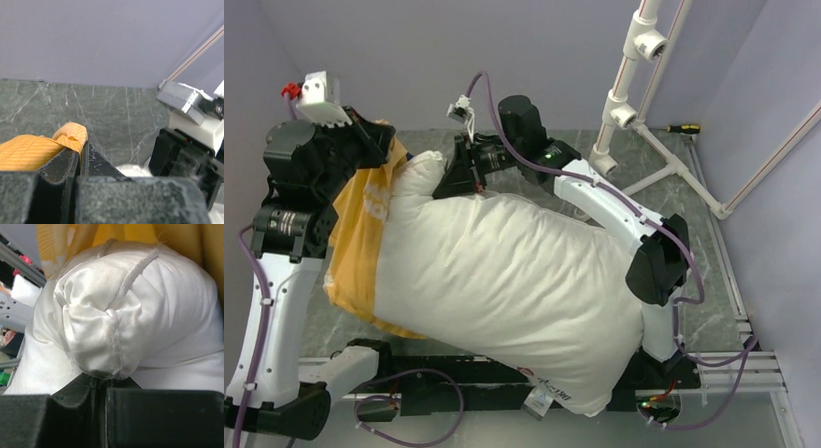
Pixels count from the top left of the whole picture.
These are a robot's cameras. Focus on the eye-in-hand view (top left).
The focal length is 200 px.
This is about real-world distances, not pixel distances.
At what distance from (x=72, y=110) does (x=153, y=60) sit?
0.361 m

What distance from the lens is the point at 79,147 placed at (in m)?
0.111

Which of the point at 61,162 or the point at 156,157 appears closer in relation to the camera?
the point at 61,162

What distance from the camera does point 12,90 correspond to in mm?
626

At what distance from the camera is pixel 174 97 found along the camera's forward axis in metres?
0.195

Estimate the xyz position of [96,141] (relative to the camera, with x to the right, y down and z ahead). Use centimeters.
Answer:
(-5.2, 9.7, 66.0)

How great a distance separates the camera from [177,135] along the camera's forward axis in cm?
22.0

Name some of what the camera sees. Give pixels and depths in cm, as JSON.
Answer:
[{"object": "pillowcase", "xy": [21, 151], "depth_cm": 10.7}]

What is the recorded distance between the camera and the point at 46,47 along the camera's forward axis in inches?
23.31

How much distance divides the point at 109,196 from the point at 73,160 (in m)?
0.062

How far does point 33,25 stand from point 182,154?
0.504m

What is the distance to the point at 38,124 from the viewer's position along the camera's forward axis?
60.2 centimetres

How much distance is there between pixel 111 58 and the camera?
0.708m

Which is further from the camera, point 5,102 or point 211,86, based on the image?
point 211,86

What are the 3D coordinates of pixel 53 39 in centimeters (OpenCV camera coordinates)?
(-17.4, -21.2, 57.8)

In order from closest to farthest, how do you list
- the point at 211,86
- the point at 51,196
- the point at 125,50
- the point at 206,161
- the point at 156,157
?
the point at 51,196
the point at 206,161
the point at 156,157
the point at 125,50
the point at 211,86

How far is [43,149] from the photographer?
0.107m

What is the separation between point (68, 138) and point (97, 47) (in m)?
0.580
